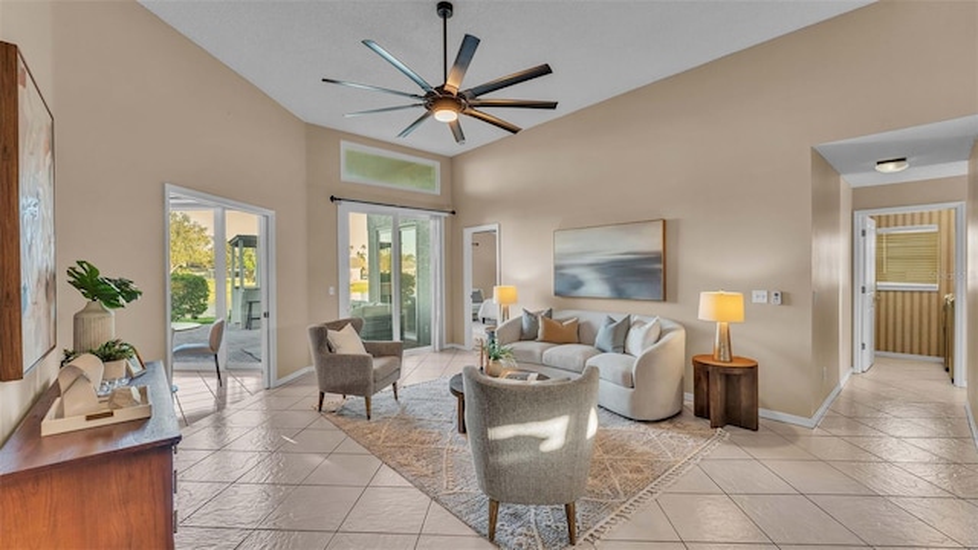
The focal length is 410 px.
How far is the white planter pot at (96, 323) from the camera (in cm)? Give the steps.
Edge pixels: (89, 300), (89, 351)
Actual size ≈ 26.6 cm
Size in the image = 351 − 300 = 51 px
Depth = focal length × actual size ÷ size in the image = 410 × 26.6 ÷ 51 = 213.8 cm
